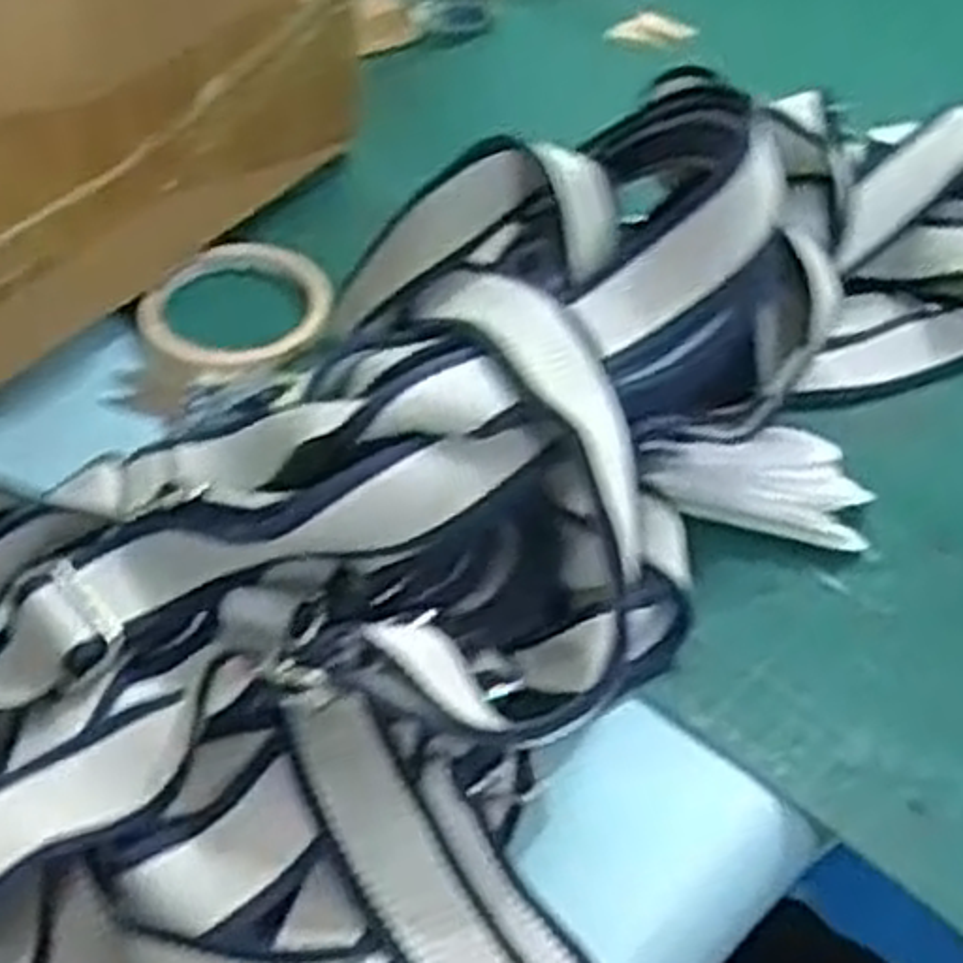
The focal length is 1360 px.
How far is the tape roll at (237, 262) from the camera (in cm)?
67.5
